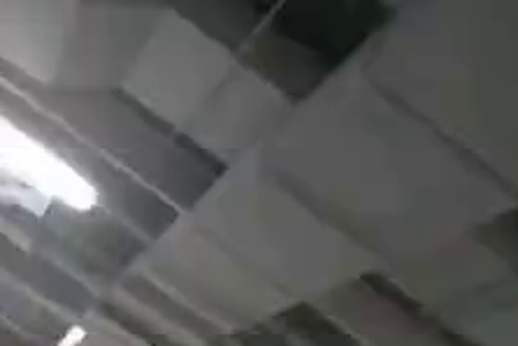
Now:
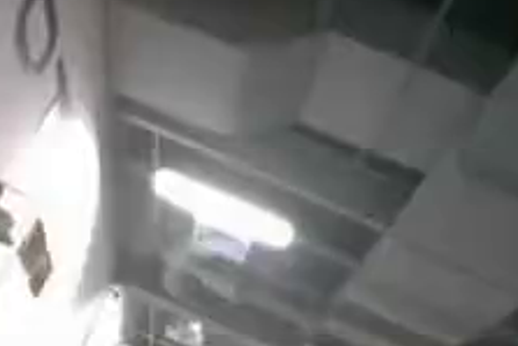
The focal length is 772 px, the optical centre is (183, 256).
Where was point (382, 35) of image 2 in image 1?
[213, 22]
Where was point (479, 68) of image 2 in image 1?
[293, 77]
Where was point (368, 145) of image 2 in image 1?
[181, 126]
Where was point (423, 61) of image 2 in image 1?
[246, 57]
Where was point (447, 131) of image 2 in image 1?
[256, 129]
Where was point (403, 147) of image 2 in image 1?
[212, 135]
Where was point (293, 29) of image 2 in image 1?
out of view
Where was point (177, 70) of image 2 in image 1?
[5, 5]
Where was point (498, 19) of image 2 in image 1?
[320, 35]
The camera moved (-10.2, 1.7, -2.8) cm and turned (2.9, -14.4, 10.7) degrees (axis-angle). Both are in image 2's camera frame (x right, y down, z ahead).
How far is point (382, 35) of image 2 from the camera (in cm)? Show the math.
Same point in image 1: (213, 22)
Lens distortion: small
With the camera's turn undone = (213, 22) rotated by (-2.9, 14.4, -10.7) degrees = (368, 37)
Parallax in x = 368 - 382 = -14 px
Pixels from centre = 368 - 183 = 185 px
Depth = (focal length * move right - pixels from centre * move ahead) / parallax = (772 * (-10.2) - 185 * (-2.8)) / (-14) = (-7874.4 - (-518)) / (-14) = -7356.4 / (-14) = 525.5 cm
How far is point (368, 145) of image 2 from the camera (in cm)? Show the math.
Same point in image 1: (181, 126)
Lens distortion: small
With the camera's turn undone = (181, 126) rotated by (-2.9, 14.4, -10.7) degrees = (356, 147)
Parallax in x = 356 - 368 = -12 px
Pixels from centre = 356 - 183 = 173 px
Depth = (focal length * move right - pixels from centre * move ahead) / parallax = (772 * (-10.2) - 173 * (-2.8)) / (-12) = (-7874.4 - (-484.4)) / (-12) = -7390 / (-12) = 615.8 cm
